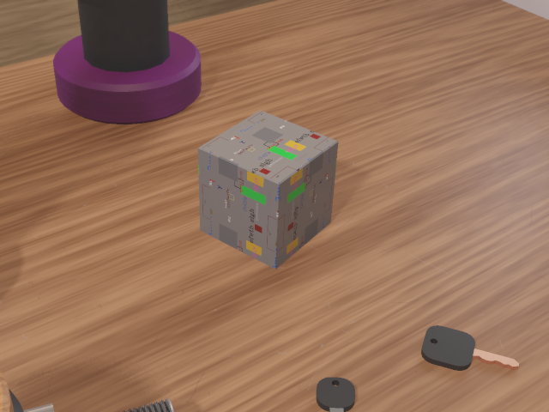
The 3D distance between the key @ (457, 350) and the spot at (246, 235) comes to 144 millimeters.
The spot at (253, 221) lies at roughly 479 millimeters from the camera.
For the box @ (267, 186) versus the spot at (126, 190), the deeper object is the spot at (126, 190).
